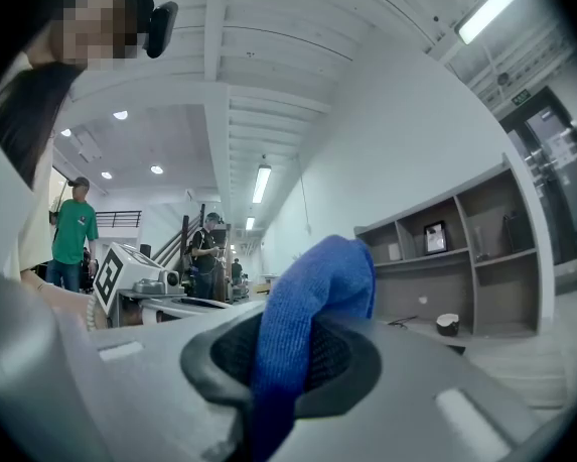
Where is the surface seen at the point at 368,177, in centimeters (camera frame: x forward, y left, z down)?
(105.6, -61.5, -41.3)

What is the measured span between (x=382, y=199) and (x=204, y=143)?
9.077ft

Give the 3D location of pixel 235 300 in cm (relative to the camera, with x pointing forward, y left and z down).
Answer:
(385.3, 146.2, 190.8)

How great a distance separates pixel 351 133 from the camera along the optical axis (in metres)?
1.178

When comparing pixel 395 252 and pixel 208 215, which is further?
pixel 208 215

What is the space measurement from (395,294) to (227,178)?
2.788 m

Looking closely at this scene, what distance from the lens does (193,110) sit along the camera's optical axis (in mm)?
1579

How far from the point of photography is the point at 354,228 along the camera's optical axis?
1.005m

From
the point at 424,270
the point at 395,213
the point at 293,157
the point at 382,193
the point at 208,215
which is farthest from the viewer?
the point at 293,157

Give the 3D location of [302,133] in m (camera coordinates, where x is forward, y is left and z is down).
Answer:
(2.004, -0.212, -1.436)

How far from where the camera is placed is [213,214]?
7.163ft

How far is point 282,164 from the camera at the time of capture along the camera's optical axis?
2.644 m

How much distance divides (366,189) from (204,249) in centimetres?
203.7

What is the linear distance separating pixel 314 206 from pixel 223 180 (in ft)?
5.739

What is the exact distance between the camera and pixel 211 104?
1.180m

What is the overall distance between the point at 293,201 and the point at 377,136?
182.2 cm

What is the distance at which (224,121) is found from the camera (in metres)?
1.426

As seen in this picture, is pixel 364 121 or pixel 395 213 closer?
pixel 395 213

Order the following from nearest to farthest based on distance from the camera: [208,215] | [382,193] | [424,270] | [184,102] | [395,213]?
[424,270], [395,213], [382,193], [184,102], [208,215]

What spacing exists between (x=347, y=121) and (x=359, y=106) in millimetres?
190

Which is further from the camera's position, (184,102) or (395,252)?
(184,102)

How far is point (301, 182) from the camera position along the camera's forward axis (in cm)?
230.0

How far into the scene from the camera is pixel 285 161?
2.577 meters
